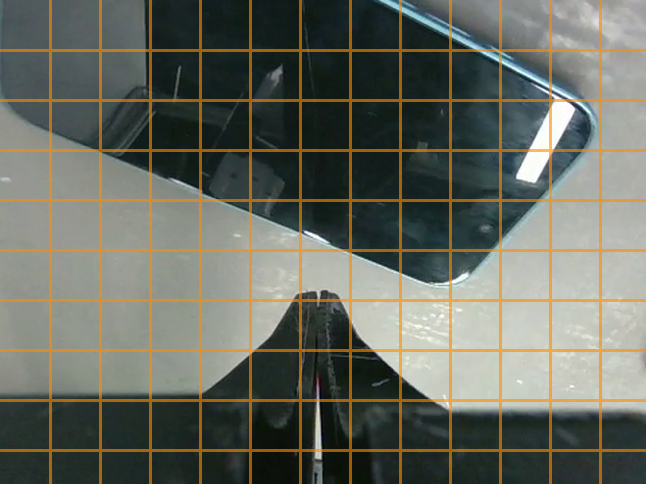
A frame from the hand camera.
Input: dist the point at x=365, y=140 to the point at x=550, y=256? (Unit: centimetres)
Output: Approx. 7.4 cm
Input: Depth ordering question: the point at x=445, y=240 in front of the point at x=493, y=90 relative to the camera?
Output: No
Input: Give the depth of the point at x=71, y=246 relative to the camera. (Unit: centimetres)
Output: Approx. 18.4 cm
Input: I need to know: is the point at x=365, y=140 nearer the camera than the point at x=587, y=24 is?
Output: No
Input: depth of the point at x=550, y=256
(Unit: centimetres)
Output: Approx. 16.9 cm
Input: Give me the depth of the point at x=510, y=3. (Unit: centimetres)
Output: Approx. 11.9 cm
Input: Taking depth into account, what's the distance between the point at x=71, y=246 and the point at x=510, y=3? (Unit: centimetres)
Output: Approx. 15.8 cm
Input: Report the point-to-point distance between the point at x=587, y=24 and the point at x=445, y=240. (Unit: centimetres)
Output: Approx. 7.0 cm
